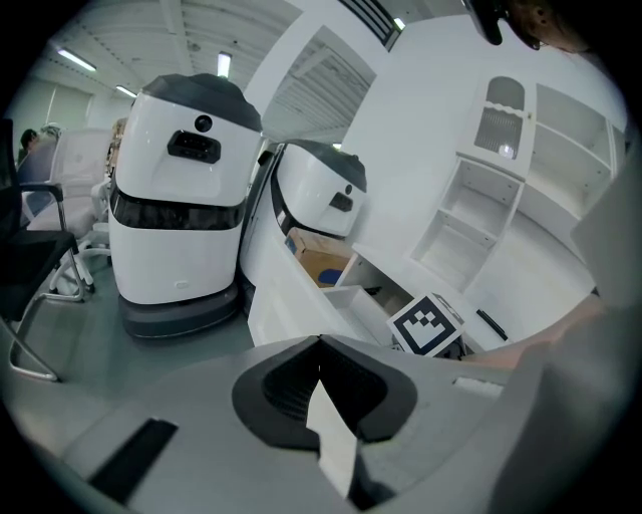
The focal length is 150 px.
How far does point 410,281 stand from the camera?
26.8 cm

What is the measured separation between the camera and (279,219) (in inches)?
27.12

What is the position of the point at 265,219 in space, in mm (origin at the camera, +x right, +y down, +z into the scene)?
(-276, -193, 733)

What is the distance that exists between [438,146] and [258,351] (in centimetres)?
121.3

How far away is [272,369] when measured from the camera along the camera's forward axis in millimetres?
60

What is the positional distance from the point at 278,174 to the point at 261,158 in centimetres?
30.1

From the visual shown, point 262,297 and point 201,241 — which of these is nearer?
point 262,297

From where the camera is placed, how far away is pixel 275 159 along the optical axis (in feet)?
2.39

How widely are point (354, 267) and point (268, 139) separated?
6.97 m

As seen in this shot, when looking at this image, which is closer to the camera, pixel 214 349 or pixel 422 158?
pixel 214 349

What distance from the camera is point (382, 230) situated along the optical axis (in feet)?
3.13

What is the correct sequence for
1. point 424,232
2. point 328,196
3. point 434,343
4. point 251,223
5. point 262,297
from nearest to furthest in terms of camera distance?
point 434,343 → point 262,297 → point 424,232 → point 328,196 → point 251,223

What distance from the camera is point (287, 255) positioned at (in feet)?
0.63

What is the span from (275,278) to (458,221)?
0.68 m

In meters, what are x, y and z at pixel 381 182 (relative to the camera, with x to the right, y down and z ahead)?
(0.442, -0.538, 0.975)

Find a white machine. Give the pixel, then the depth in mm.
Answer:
(186, 201), 378 mm

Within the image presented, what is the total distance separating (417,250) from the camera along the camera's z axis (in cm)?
61.2

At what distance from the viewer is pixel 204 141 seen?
0.32m
